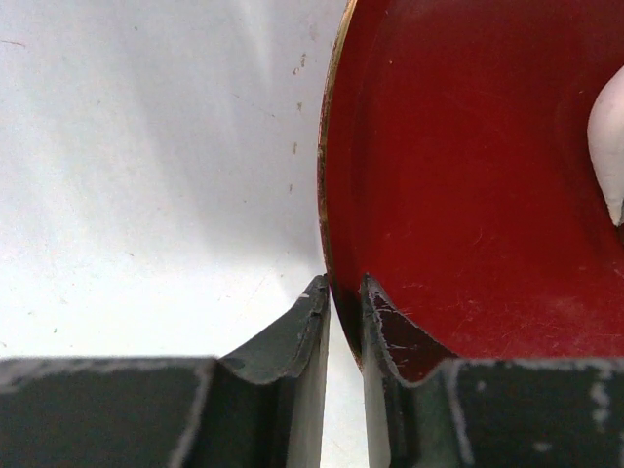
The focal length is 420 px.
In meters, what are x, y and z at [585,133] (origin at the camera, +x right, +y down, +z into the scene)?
(0.102, -0.038, 0.147)

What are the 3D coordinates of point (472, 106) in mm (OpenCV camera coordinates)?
(58, -46, 146)

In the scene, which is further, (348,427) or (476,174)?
(348,427)

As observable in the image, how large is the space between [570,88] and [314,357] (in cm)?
13.5

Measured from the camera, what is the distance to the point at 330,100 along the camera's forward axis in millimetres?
142

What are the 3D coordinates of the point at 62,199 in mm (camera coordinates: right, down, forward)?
(-93, -13, 164)

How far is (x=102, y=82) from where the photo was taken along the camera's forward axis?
0.158 metres

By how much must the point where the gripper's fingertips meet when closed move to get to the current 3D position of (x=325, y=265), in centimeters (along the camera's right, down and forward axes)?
(-0.6, -0.7, 1.3)

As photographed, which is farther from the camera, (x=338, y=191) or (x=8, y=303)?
(x=8, y=303)

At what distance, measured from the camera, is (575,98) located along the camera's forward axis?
5.70 inches

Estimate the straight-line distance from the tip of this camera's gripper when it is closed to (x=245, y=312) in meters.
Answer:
0.043

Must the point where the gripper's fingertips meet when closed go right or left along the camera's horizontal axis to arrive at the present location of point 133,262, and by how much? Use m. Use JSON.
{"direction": "left", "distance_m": 0.079}

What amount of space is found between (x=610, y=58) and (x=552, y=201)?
5.5 cm

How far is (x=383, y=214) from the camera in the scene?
0.152 meters

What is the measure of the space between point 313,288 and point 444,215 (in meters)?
0.057

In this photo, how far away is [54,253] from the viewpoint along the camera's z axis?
0.549 feet

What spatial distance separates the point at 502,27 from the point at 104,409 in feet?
0.529

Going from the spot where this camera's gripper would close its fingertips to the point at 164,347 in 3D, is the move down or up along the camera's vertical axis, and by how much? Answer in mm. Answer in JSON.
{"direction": "down", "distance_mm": 26}

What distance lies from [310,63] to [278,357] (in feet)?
0.369

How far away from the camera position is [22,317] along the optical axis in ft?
0.562

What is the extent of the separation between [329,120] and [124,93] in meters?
0.076

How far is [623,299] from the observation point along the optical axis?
0.155 m

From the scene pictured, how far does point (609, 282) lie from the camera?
0.507 ft

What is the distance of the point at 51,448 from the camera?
0.031 meters

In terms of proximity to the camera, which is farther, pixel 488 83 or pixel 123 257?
pixel 123 257
